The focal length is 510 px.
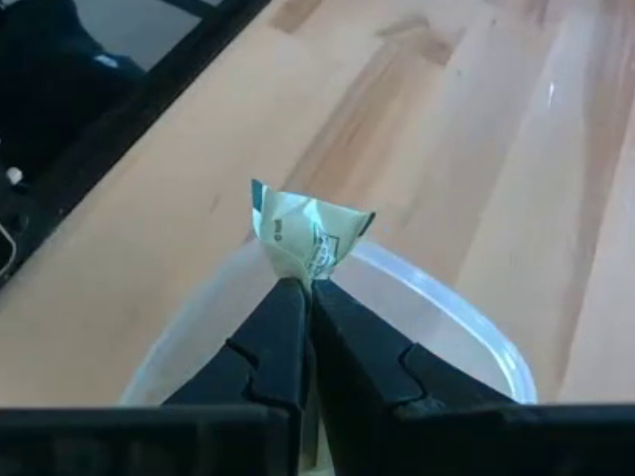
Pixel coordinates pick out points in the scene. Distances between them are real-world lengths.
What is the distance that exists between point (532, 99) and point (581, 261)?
0.295ft

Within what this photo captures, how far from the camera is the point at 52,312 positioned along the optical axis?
17.0 cm

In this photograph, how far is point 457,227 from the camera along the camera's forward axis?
21.5cm

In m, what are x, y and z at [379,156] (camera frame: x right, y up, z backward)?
(0.027, 0.036, -0.227)

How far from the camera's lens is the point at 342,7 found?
27.5cm

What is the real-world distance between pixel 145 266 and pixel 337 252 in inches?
3.88

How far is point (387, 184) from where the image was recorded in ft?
0.723

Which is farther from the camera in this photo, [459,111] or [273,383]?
[459,111]

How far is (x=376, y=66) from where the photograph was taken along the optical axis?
25.6 cm

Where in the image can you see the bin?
[457,314]

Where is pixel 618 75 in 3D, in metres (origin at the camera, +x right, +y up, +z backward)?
(0.157, 0.085, -0.279)

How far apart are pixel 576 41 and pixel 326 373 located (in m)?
0.276

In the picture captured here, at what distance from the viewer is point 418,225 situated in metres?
0.212

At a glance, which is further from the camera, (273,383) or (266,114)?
(266,114)

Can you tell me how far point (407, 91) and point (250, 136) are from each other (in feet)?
0.273

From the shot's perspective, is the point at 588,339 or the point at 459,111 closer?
the point at 588,339

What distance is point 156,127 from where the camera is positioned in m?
0.216

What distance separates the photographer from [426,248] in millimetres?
208
